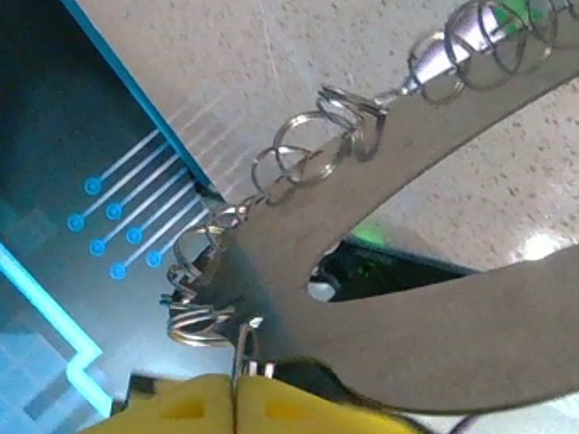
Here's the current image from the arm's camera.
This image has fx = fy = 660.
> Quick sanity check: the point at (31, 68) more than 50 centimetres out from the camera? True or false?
true
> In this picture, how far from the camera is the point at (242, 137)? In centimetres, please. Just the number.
53.0
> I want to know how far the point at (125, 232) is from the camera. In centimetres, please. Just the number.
72.6
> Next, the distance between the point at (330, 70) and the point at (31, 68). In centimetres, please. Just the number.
41.4
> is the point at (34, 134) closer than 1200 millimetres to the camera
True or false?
true
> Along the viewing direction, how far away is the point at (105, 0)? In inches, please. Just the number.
20.9
